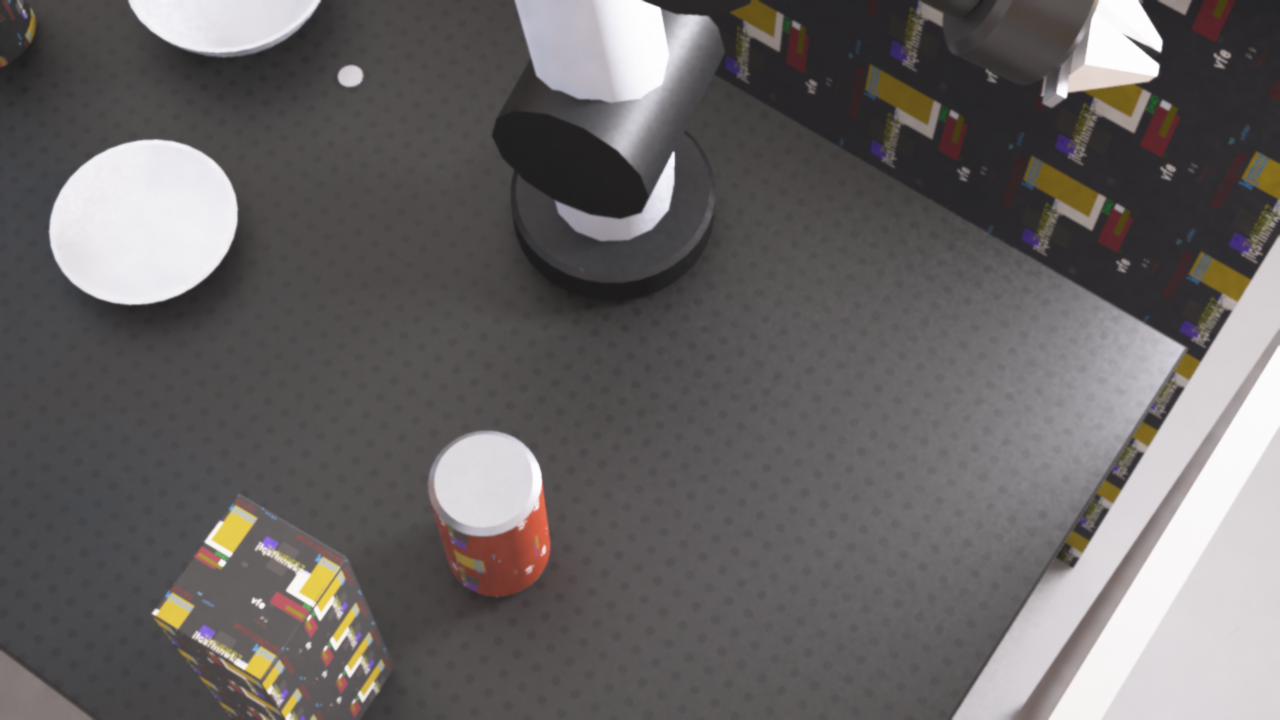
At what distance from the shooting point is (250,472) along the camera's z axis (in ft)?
4.163

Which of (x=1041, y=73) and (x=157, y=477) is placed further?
(x=157, y=477)

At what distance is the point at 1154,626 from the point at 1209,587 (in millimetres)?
1262

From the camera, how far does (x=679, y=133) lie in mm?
1192

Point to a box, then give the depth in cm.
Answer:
[275,622], 100.7 cm

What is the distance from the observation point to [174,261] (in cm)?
132.9

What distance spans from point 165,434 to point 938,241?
53.6cm

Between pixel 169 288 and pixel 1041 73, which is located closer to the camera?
pixel 1041 73

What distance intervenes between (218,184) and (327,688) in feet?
1.309

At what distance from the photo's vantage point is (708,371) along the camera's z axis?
1298 millimetres

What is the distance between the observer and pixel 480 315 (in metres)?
1.316

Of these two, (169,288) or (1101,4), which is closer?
(1101,4)

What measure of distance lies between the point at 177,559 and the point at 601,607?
0.273 m

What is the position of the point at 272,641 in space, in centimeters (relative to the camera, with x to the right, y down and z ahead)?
(-18.9, 14.5, 100.2)

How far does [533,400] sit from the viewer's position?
128.9cm

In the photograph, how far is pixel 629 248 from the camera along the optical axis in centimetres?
129.7

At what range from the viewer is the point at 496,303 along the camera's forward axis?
131.9cm

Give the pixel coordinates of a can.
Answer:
(490,512)

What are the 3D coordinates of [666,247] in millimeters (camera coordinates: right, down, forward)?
(18, -75, 1297)
